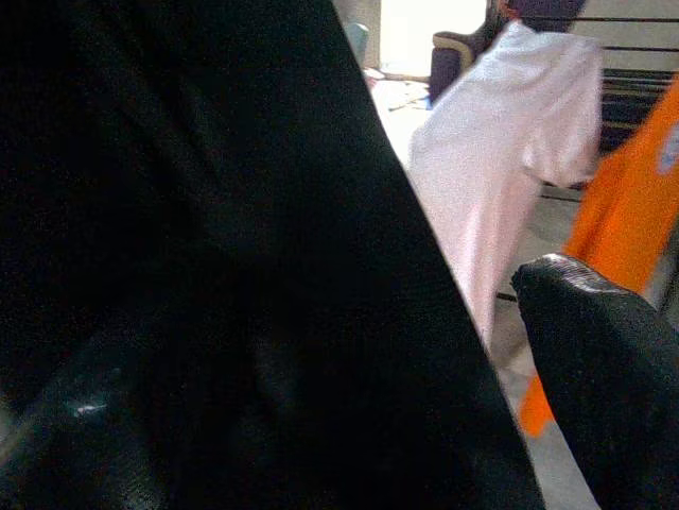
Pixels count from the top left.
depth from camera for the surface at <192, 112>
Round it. About 8 cm
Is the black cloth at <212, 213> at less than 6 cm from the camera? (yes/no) No
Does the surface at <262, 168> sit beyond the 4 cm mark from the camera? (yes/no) Yes
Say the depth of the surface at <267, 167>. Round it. About 8 cm
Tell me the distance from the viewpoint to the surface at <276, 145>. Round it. About 8 cm
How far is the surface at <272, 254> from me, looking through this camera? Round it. About 9 cm
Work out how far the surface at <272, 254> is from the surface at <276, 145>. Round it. About 2 cm
